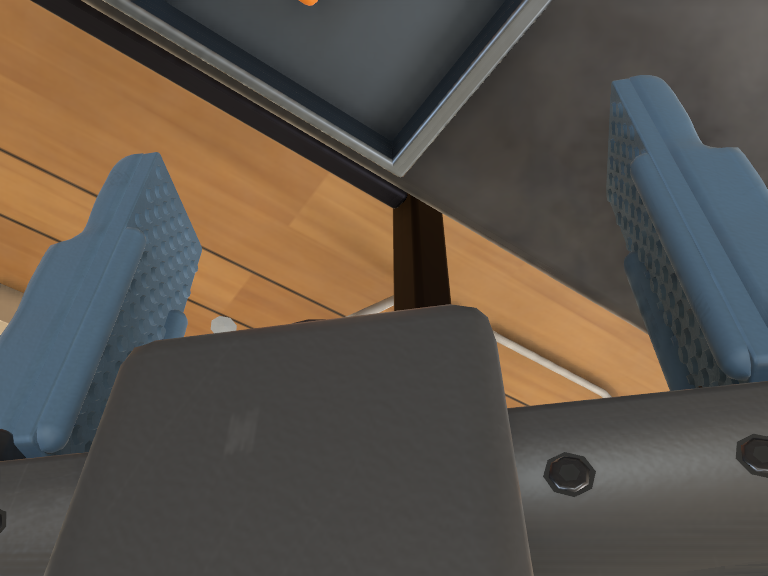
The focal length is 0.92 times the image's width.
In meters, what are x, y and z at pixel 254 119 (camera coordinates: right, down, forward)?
(-0.146, -0.190, 0.798)

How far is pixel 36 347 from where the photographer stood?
0.110m

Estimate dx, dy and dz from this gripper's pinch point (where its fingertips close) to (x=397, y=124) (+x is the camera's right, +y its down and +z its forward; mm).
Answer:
(4, -36, 111)

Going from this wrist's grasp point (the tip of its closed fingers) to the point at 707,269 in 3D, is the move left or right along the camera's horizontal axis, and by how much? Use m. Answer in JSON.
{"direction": "right", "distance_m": 0.044}

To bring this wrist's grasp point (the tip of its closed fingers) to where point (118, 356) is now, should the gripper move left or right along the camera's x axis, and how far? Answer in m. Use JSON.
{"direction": "left", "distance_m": 0.047}

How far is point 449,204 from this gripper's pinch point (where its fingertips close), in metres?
0.150

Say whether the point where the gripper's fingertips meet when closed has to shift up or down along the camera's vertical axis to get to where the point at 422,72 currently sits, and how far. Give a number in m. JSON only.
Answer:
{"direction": "up", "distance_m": 0.052}

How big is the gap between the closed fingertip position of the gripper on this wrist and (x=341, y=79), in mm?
112

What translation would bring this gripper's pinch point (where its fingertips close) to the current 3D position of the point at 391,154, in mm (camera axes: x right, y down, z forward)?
(2, -24, 109)

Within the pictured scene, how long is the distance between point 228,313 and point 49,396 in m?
1.277

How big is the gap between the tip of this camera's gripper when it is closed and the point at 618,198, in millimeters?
49

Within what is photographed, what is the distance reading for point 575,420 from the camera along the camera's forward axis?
72 mm

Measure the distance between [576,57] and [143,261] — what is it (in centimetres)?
18.5

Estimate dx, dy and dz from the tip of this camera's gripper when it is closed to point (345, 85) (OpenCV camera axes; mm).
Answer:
(-15, -48, 101)

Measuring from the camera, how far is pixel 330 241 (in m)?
1.236

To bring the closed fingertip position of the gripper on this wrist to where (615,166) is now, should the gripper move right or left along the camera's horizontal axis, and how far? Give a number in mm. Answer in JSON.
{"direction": "right", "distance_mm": 46}

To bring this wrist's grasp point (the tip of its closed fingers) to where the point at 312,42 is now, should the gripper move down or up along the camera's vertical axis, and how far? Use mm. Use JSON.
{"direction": "up", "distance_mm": 60}

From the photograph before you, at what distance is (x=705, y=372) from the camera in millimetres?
105

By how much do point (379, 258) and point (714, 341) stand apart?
117.3 cm

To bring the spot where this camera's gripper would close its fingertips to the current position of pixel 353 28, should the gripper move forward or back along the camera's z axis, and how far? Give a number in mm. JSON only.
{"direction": "forward", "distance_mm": 87}
